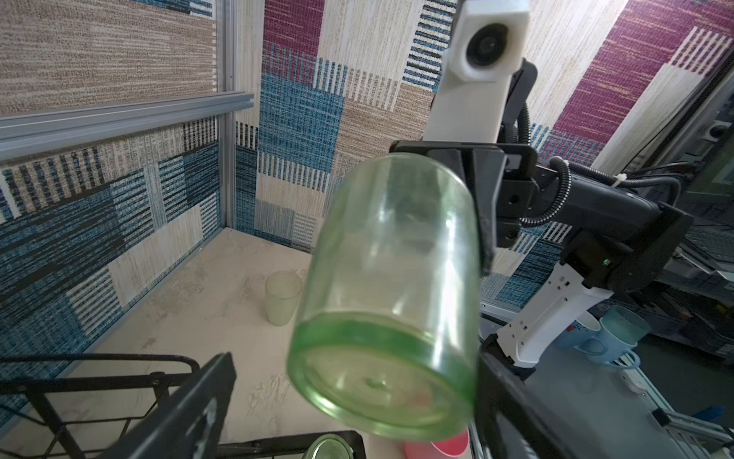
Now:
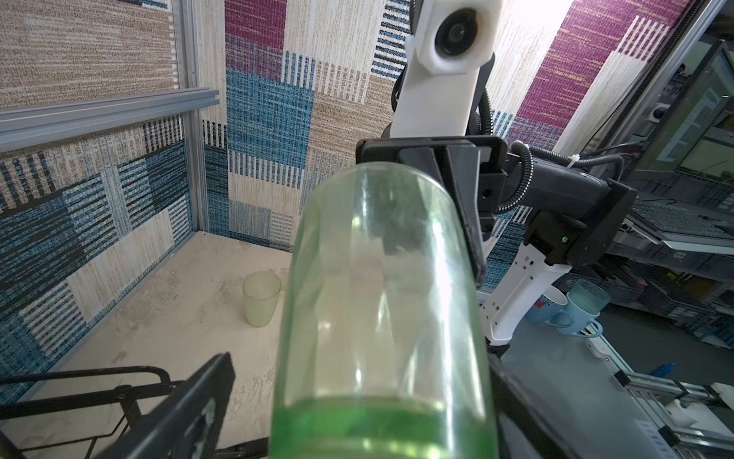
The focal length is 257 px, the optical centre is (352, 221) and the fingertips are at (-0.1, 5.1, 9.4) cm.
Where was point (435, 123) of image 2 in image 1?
[466, 129]
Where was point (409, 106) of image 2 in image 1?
[442, 112]
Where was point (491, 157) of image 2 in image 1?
[521, 165]
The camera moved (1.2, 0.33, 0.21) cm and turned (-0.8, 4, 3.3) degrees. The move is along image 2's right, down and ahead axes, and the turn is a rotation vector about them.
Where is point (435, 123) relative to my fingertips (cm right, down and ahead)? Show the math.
Match in image 1: (466, 129)
Lens distortion: small
Without the rotation = (466, 129) rotated by (0.8, -4, -3.3) degrees = (440, 122)
Shift in x = 440 − 435 = 5 px, too small to triangulate
Depth ≈ 16.6 cm
Right of the camera ≈ 5.4 cm
Down from the camera ≈ -6.0 cm
Offset = (right, down, depth) − fingertips = (5.4, -6.0, 16.6) − (-0.1, 5.1, 9.4) = (5.5, -11.1, 7.2) cm
Would the fingertips close on that exact spot? no
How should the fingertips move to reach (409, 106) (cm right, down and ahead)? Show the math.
Match in image 1: (442, 112)
Lens distortion: small
Without the rotation = (442, 112) rotated by (0.8, -4, -3.3) degrees = (416, 106)
Shift in x = 416 − 409 = 7 px, too small to triangulate
Depth ≈ 16.2 cm
Right of the camera ≈ 3.6 cm
Down from the camera ≈ -6.8 cm
Offset = (right, down, depth) − fingertips = (3.6, -6.8, 16.2) − (-0.1, 5.1, 9.4) = (3.7, -11.9, 6.8) cm
Would the fingertips close on that exact spot? no
